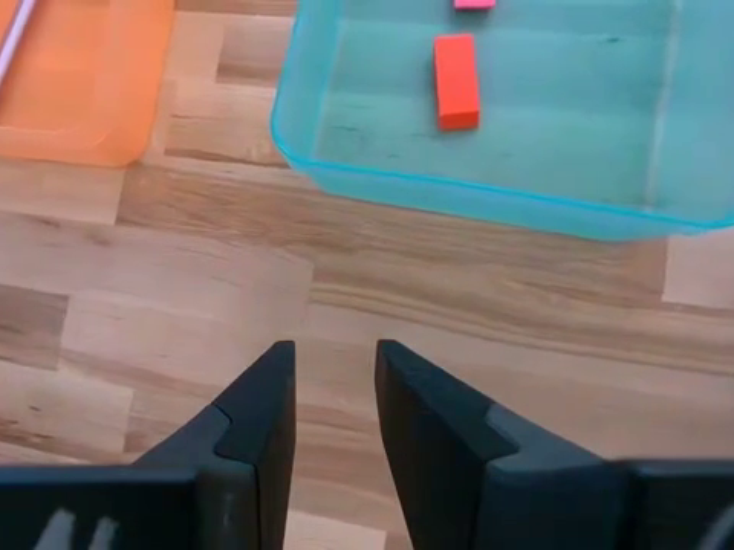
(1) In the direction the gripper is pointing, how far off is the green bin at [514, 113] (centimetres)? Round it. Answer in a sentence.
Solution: Depth-wise, along the approach, the green bin at [514, 113] lies in front of the fingers by 18 cm.
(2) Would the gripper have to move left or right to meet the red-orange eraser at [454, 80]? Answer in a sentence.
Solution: In this image, the red-orange eraser at [454, 80] sits on the gripper's right.
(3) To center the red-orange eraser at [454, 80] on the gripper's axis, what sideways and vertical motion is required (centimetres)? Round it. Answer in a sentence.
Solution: Aligning the claw with the red-orange eraser at [454, 80] in the tool frame takes 7 cm right and 6 cm up.
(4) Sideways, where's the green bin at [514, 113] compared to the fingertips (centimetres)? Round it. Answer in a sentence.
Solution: Seen from the wrist camera, the green bin at [514, 113] is offset from the fingertips by 10 cm right.
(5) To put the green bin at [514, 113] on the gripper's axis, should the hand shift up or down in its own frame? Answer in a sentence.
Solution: For pointing at the green bin at [514, 113], the required vertical shift in the gripper frame is up.
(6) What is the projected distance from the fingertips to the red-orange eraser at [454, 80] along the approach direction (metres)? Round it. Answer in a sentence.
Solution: Only counting the approach direction, the red-orange eraser at [454, 80] is forward of the fingertip plane by 0.18 m.
